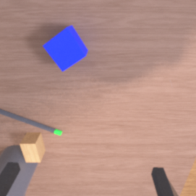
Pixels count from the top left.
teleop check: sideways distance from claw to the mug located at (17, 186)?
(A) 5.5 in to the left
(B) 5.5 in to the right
(A) 5.5 in to the left
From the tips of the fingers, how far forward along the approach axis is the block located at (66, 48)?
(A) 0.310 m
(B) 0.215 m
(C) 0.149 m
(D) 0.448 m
(C) 0.149 m
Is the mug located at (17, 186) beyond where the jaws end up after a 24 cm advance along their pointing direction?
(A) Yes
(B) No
(B) No
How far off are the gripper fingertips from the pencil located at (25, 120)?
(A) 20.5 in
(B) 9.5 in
(B) 9.5 in
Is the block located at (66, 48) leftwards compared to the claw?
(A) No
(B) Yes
(B) Yes
